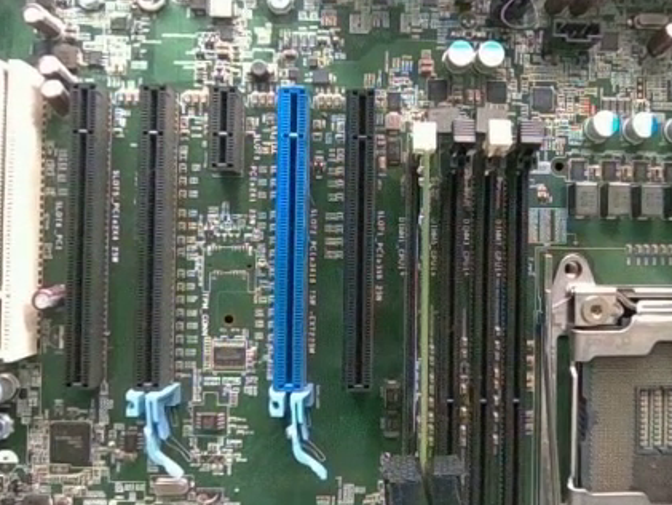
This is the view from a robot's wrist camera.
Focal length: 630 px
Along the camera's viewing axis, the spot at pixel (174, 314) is 0.20 meters out.
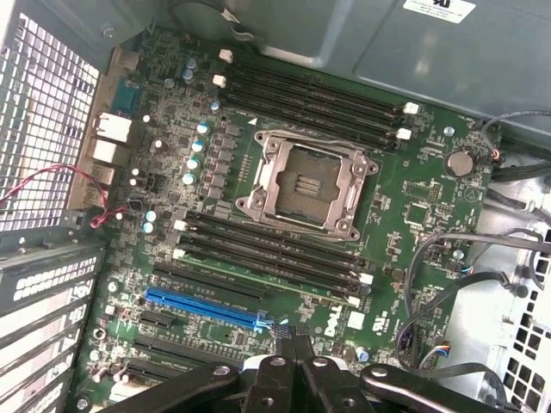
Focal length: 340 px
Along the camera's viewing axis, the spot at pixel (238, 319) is 0.27 meters out.
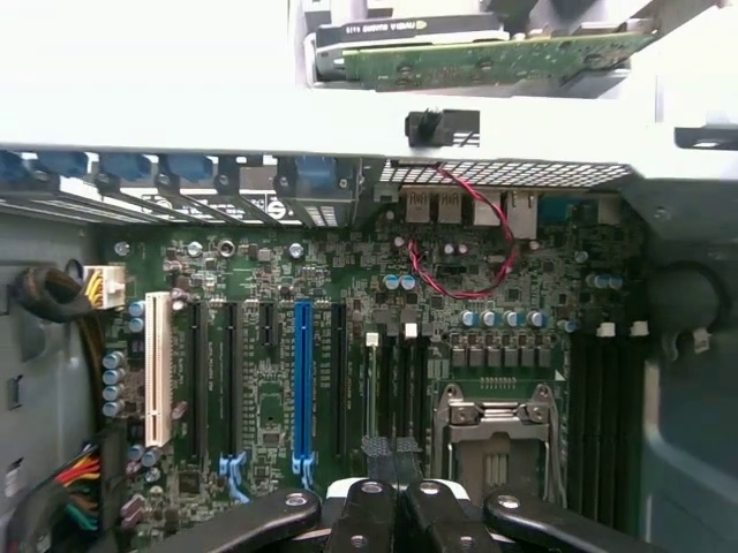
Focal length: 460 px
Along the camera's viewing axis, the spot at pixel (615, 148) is 0.12 meters out.
